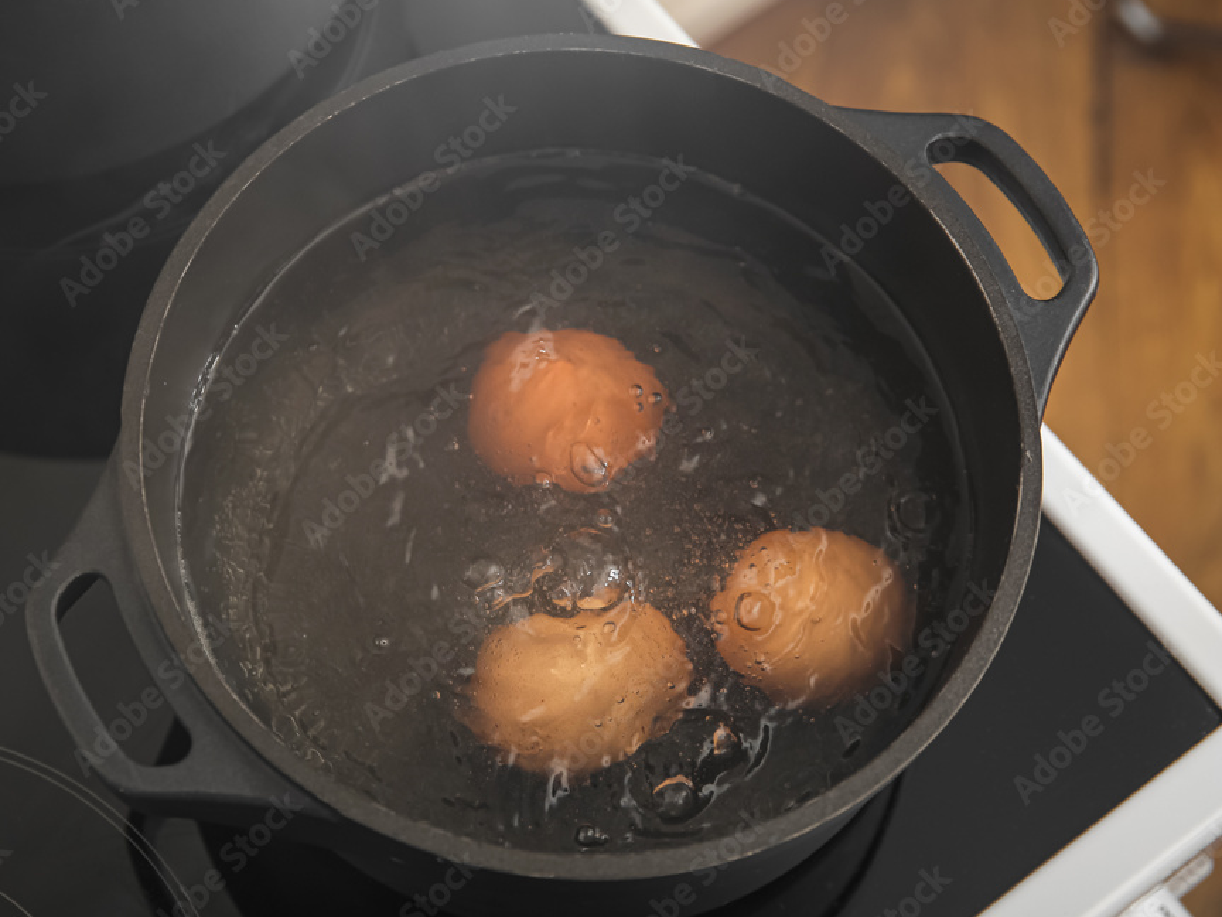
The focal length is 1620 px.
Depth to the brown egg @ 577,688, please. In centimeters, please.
44.1 cm

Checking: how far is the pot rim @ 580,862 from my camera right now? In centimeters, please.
36.3 cm

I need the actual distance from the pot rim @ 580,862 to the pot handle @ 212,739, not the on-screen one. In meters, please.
0.094 m

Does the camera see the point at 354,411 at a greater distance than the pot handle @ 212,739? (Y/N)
Y

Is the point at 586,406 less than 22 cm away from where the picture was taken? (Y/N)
N

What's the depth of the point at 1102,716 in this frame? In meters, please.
0.451 m

